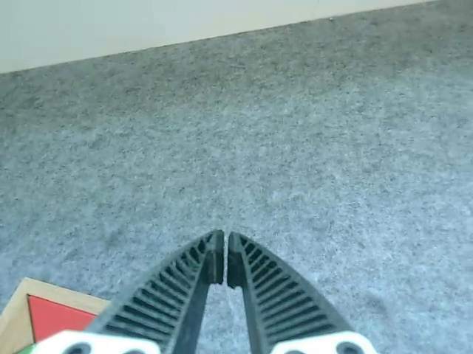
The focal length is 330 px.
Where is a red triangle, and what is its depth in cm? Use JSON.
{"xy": [52, 317], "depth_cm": 20.5}
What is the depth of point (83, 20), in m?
0.348
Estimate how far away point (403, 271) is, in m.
0.200
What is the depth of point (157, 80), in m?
0.340
